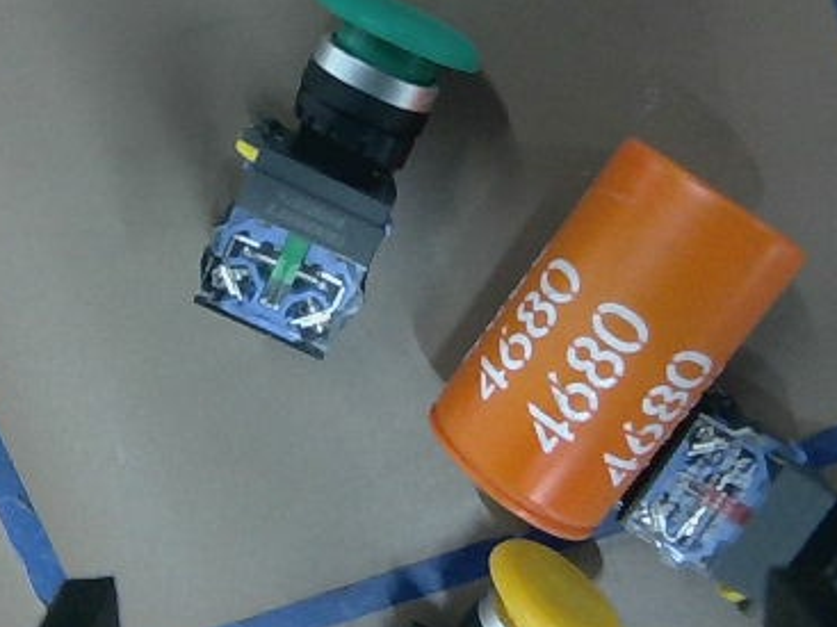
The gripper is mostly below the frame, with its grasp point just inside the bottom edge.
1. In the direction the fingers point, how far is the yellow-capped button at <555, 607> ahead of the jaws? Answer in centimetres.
8.5 cm
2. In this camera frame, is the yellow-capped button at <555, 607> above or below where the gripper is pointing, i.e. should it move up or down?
down
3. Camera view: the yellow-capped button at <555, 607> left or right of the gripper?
right
